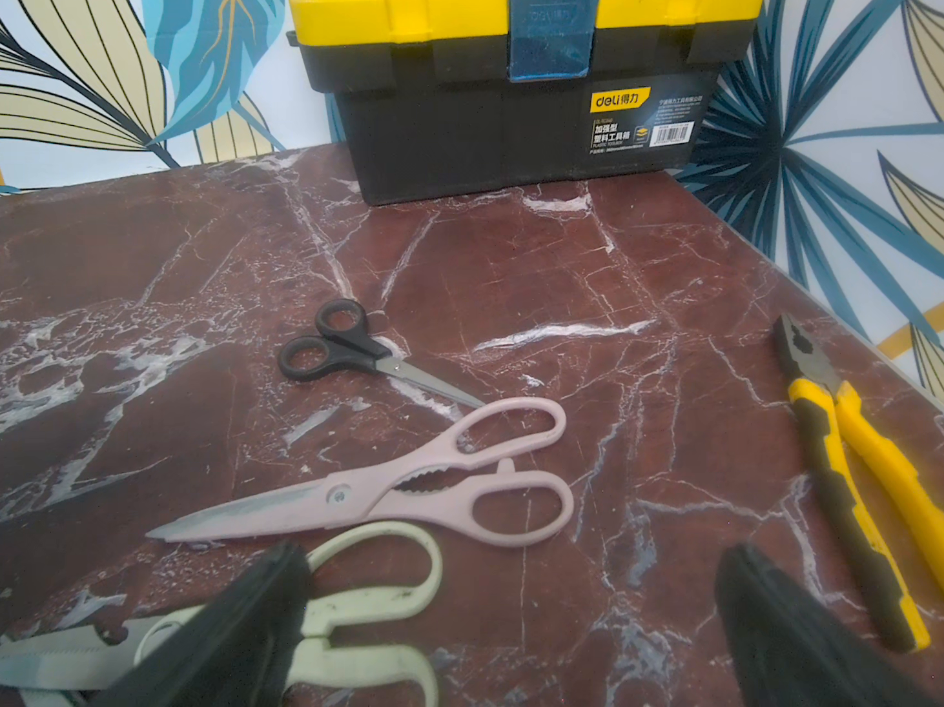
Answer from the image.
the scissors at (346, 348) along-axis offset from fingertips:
18.6 cm
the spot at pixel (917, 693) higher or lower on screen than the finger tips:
lower
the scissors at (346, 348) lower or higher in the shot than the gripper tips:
higher
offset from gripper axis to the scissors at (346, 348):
11.0 cm left, then 5.8 cm down
